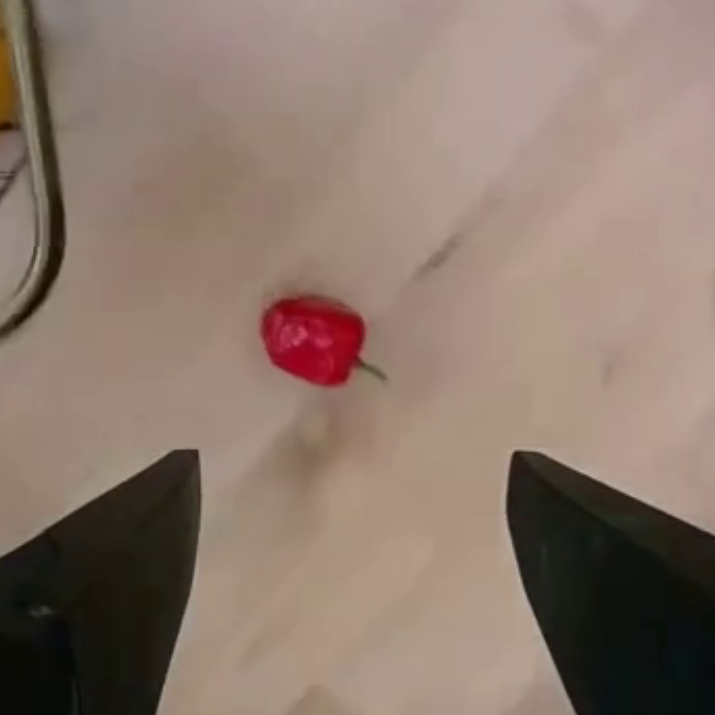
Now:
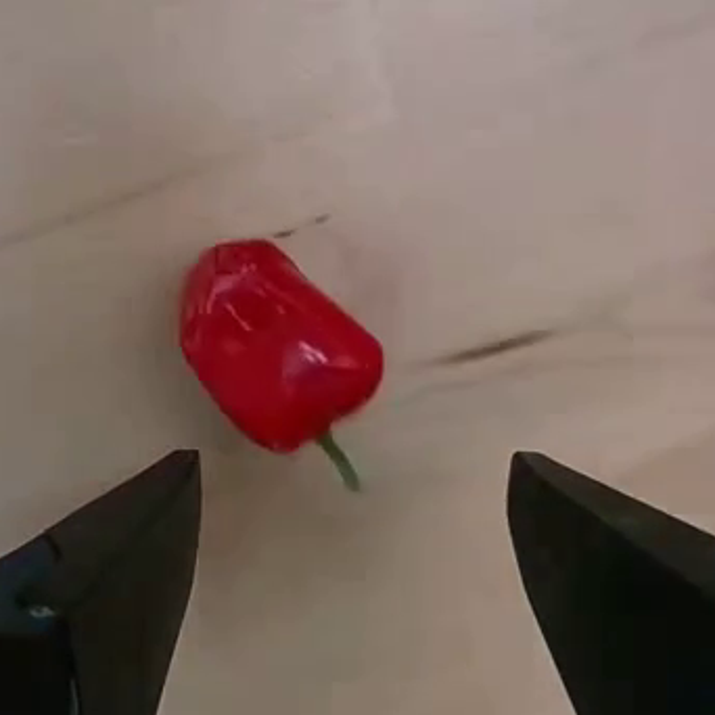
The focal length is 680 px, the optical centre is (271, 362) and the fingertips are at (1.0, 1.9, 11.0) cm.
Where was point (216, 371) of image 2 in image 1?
[282, 359]
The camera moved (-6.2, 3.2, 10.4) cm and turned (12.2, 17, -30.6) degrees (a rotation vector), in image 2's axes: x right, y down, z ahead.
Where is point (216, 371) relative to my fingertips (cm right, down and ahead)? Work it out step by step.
Same point in image 1: (282, 359)
Lens distortion: small
Corrected for the turn = (282, 359) rotated by (-12.2, -17, 30.6) degrees = (42, 454)
Parallax in x = 42 - 216 = -174 px
Pixels from centre = 42 - 271 = -229 px
Depth = (focal length × move right - pixels from centre × move ahead) / parallax = (680 × (-6.2) - (-229) × 10.4) / (-174) = (-4216 - (-2381.6)) / (-174) = -1834.4 / (-174) = 10.5 cm
Right of the camera = (x - centre x) × depth / focal length = (216 - 271) × 10.5 / 680 = -0.8 cm
Down from the camera = (y - centre y) × depth / focal length = (371 - 362) × 10.5 / 680 = 0.1 cm
From the fingertips = (right, down, depth) - fingertips = (-0.8, 0.1, 10.5) - (1.0, 1.9, 11.0) = (-1.8, -1.8, -0.5) cm
If I closed now, would that point be between the fingertips? maybe
